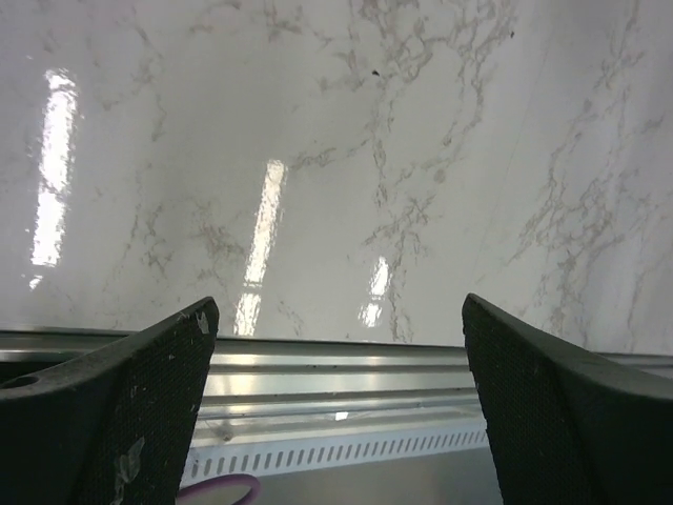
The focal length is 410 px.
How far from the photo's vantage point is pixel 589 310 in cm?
54.0

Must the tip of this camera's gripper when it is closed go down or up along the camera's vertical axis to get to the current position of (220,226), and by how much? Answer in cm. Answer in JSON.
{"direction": "up", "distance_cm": 3.9}

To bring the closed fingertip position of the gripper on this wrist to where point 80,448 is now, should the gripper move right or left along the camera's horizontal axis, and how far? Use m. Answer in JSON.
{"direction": "left", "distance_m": 0.046}

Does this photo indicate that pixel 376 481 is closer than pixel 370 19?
No

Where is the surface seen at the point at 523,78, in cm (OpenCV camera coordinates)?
(16.7, -16.3, 37.9)

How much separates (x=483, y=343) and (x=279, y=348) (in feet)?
0.83

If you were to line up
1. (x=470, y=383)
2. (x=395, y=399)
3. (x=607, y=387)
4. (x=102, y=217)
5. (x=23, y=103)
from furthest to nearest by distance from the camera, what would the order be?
(x=470, y=383)
(x=395, y=399)
(x=102, y=217)
(x=23, y=103)
(x=607, y=387)

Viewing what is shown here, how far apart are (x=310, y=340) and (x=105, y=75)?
249 mm

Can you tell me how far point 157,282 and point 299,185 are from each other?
126mm

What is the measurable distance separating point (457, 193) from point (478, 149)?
44mm

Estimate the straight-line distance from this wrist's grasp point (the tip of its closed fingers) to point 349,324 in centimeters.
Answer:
23.6

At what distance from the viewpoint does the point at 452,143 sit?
1.207 ft

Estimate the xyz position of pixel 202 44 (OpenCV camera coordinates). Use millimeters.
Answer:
(-91, -135, 263)

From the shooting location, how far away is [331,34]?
29.5 cm

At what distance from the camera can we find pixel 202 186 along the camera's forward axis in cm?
28.9

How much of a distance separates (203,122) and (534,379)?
25.8cm

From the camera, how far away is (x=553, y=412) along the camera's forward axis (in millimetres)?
85

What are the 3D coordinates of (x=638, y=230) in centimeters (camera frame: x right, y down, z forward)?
(38.7, -3.0, 53.3)

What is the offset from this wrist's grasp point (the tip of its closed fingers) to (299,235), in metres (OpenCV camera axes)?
(-0.033, -0.034, 0.182)

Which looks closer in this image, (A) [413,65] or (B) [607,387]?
(B) [607,387]

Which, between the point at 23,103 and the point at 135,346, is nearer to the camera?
the point at 135,346

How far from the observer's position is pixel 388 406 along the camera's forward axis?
0.43 metres

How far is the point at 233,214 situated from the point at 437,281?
0.21 metres

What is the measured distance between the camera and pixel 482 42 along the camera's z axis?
0.35 m

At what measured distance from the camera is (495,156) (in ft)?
1.29

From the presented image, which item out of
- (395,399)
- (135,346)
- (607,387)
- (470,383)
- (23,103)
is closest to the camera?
(607,387)

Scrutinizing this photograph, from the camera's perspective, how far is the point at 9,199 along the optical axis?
0.802 ft
